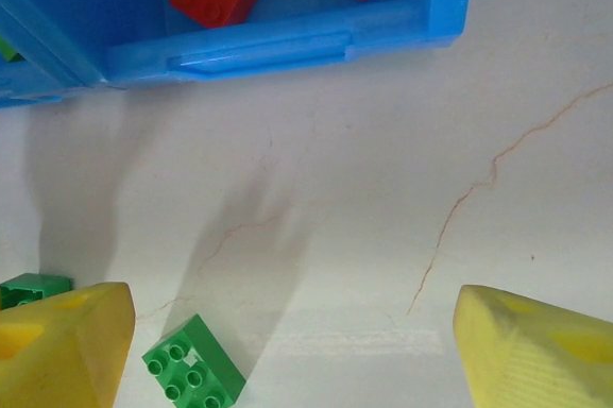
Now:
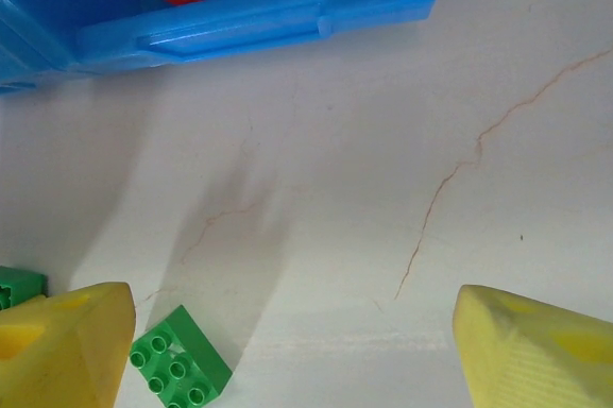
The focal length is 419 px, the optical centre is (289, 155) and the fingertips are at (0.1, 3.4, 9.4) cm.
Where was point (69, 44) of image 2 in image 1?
[100, 62]
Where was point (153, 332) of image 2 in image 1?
[170, 340]
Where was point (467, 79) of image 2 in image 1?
[484, 103]
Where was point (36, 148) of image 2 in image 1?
[57, 157]
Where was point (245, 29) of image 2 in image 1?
[274, 53]
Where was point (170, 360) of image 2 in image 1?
[187, 369]
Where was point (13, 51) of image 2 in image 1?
[45, 67]
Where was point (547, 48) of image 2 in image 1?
[563, 75]
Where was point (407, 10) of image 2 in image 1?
[433, 41]
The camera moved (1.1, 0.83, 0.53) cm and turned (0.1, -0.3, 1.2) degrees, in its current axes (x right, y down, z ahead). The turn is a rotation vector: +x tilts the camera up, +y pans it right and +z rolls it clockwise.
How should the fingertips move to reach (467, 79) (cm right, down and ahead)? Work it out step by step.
Match in image 1: (484, 103)
Lens distortion: small
Without the rotation = (484, 103) rotated by (-0.1, 0.3, -1.2) degrees = (486, 100)
Parallax in y = 100 - 79 = 21 px
Pixels from centre = 100 - 155 = -55 px
Depth = (focal length · move down - pixels from centre · move ahead) / parallax = (419 · 0.83 - (-55) · 0.53) / 21 = (347.77 - (-29.15)) / 21 = 376.92 / 21 = 17.9 cm
Right of the camera = (x - centre x) · depth / focal length = (467 - 289) · 17.9 / 419 = 7.6 cm
Down from the camera = (y - centre y) · depth / focal length = (79 - 155) · 17.9 / 419 = -3.2 cm
From the fingertips = (right, down, depth) - fingertips = (7.6, -3.2, 17.9) - (0.1, 3.4, 9.4) = (7.5, -6.6, 8.5) cm
If I closed now, would that point be between the fingertips? no
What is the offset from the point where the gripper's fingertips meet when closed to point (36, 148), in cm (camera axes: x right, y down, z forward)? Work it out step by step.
Match in image 1: (57, 157)
Lens distortion: small
Without the rotation = (57, 157) rotated by (-0.1, 0.3, -1.2) degrees = (60, 163)
Parallax in x = 60 - 36 = 24 px
Pixels from centre = 60 - 289 = -229 px
Depth = (focal length · move right - pixels from centre · move ahead) / parallax = (419 · 1.1 - (-229) · 0.53) / 24 = (460.9 - (-121.37)) / 24 = 582.27 / 24 = 24.3 cm
Right of the camera = (x - centre x) · depth / focal length = (36 - 289) · 24.3 / 419 = -14.7 cm
Down from the camera = (y - centre y) · depth / focal length = (148 - 155) · 24.3 / 419 = -0.4 cm
From the fingertips = (right, down, depth) - fingertips = (-14.7, -0.4, 24.3) - (0.1, 3.4, 9.4) = (-14.8, -3.8, 14.9) cm
If I closed now, would that point be between the fingertips? no
